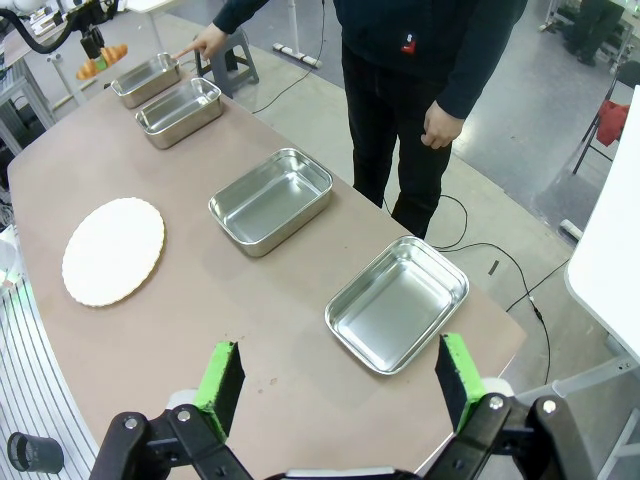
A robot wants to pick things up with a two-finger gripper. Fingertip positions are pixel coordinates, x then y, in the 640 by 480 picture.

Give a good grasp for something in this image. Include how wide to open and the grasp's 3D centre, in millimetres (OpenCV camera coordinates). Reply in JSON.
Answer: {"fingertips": [[368, 252], [394, 278]], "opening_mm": 55, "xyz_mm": [88, 27, 519]}

